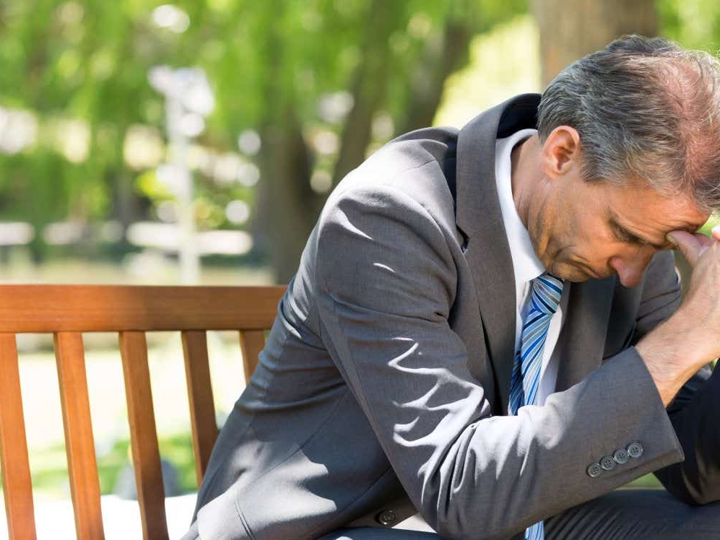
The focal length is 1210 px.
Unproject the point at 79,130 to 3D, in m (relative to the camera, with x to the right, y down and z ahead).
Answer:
(-1.94, -0.97, 8.45)

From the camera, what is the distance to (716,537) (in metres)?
2.18

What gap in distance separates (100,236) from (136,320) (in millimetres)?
19650

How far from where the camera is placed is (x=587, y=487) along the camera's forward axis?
191cm

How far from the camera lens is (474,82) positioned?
844 centimetres

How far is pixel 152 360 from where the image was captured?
12190 millimetres

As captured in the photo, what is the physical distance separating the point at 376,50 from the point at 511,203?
19.6 feet

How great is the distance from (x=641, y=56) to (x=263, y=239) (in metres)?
21.2

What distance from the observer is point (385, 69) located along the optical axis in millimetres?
8290

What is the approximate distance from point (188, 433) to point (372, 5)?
312 centimetres

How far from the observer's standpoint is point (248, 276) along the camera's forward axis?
18.1 m

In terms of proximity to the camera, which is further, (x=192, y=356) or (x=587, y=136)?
(x=192, y=356)

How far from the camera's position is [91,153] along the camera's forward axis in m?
8.20

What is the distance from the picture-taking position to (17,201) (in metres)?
9.66

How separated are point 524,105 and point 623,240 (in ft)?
1.40

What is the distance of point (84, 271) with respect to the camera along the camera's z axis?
18736mm

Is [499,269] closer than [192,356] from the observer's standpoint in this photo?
Yes

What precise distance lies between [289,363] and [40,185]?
6.93m

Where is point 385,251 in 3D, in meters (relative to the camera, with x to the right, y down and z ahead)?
(0.04, -0.03, 2.02)

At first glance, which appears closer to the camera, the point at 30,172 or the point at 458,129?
the point at 458,129

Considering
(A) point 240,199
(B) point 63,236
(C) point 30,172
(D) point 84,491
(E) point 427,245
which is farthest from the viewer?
(B) point 63,236

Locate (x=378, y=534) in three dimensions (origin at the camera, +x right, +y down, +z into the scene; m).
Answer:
(0.03, 0.46, 2.08)

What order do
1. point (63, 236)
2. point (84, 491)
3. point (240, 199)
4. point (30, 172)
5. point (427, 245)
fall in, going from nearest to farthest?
1. point (427, 245)
2. point (84, 491)
3. point (30, 172)
4. point (240, 199)
5. point (63, 236)
